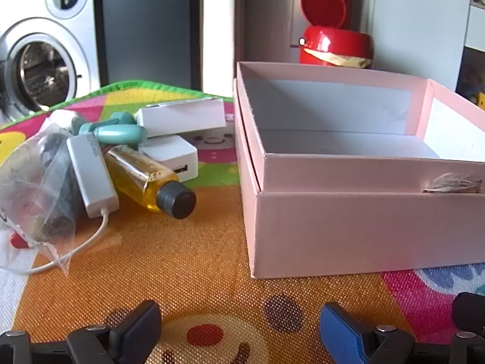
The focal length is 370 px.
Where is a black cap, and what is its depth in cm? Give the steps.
Pixel: (175, 198)
Edges: (158, 189), (193, 209)
Size in the image = sqrt((193 - 158)^2 + (209 - 189)^2) = 40 px
Actual size ≈ 2.4 cm
Depth = focal length * actual size / size in the image = 370 * 2.4 / 40 = 22.2 cm
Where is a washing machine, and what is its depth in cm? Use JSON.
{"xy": [39, 18], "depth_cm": 105.0}
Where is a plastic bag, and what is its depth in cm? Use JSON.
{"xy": [33, 194], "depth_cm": 18.6}
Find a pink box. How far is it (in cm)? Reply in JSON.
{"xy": [317, 158], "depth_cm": 15.1}
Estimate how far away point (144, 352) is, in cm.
11.9
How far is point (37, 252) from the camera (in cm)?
19.9
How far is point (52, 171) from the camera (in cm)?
20.7
